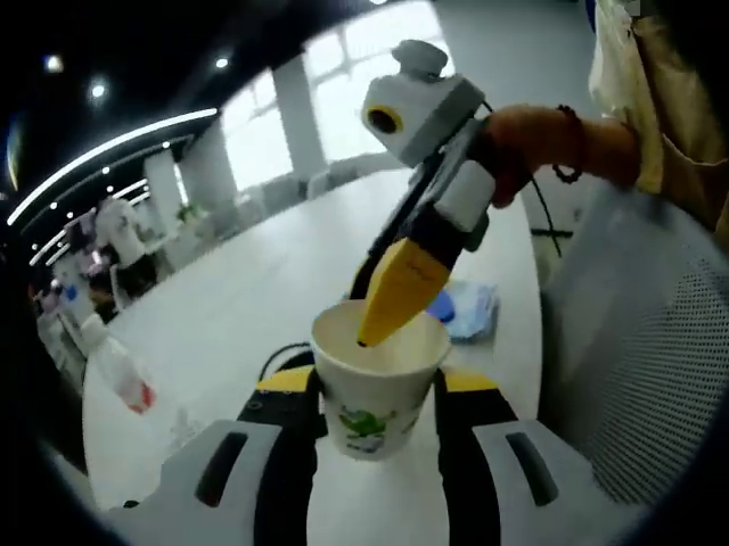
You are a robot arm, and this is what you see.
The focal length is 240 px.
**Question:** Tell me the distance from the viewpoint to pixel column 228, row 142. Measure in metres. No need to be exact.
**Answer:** It's 3.5 m away.

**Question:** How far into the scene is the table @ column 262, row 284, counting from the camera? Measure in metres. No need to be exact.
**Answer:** Somewhere near 0.5 m.

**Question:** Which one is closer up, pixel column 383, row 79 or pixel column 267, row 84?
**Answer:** Should be pixel column 383, row 79.

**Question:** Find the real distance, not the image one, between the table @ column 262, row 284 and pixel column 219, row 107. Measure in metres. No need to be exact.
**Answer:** approx 4.9 m

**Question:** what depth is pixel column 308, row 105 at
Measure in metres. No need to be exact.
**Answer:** The depth is 2.5 m.

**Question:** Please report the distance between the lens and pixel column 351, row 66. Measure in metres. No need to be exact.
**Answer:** That's 2.0 m.

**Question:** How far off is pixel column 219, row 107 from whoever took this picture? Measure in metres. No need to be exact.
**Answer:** 3.2 m.

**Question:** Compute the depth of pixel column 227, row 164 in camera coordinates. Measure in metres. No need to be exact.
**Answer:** Estimated at 3.8 m.

